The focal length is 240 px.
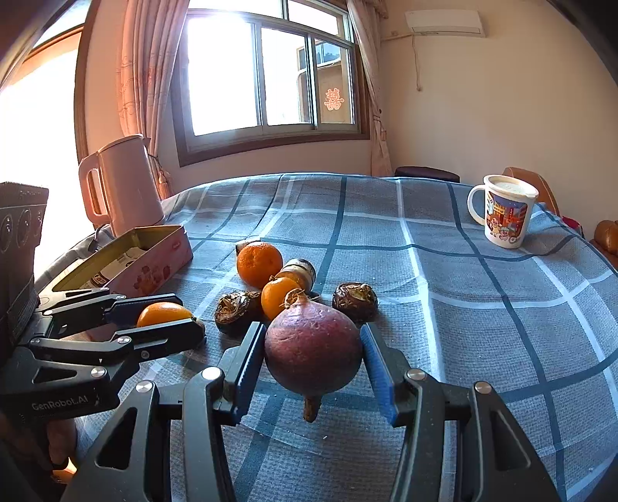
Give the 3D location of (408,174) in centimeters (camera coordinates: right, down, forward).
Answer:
(80.5, -76.1, 175.2)

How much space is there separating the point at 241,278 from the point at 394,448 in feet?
0.662

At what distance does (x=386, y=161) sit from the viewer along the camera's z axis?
2.190m

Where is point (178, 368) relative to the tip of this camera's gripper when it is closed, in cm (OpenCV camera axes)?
(-10.5, 4.4, 2.2)

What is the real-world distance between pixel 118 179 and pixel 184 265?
302mm

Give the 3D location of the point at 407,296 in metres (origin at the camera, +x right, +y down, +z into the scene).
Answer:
(0.089, 0.028, 0.208)

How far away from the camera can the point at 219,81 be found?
1.042m

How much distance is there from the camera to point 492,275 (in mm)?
226

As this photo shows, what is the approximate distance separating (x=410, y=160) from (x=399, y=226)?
91.61 inches

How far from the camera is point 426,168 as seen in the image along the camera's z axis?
6.313 ft

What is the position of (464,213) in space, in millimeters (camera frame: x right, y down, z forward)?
(271, -93, 351)

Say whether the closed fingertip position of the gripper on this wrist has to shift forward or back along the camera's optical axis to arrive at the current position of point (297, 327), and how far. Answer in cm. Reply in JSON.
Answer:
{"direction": "back", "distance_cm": 3.1}

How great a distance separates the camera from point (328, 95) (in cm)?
177.7

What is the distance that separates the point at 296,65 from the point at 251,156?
0.923 metres

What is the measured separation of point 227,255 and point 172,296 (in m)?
0.165

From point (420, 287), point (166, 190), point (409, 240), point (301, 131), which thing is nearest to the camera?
point (420, 287)

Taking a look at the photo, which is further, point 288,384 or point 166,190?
point 166,190

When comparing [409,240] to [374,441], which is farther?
[409,240]

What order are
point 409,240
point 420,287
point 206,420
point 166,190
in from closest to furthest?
point 206,420 < point 420,287 < point 409,240 < point 166,190

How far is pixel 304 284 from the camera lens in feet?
0.665

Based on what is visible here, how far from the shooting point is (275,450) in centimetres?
10.3

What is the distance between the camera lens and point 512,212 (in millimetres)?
245

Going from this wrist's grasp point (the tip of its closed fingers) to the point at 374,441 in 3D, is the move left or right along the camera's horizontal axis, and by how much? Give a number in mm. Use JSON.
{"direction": "right", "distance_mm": 35}

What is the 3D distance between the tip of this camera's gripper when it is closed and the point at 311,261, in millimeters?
158

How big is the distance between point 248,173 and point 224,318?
1385 millimetres

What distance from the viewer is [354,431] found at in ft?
0.366

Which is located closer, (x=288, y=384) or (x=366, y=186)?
(x=288, y=384)
